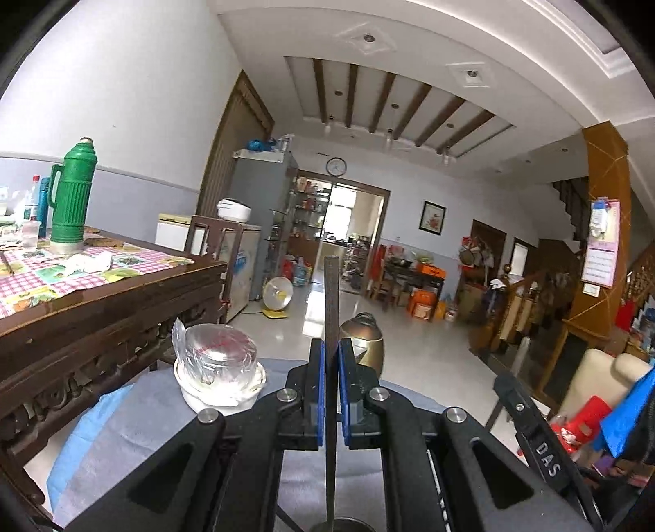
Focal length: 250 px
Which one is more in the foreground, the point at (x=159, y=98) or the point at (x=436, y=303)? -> point at (x=159, y=98)
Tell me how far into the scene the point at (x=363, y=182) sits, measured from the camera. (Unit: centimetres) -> 430
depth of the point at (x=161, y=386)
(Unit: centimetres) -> 41
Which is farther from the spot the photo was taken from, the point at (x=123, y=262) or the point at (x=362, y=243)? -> point at (x=362, y=243)
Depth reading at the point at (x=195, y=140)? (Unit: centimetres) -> 172
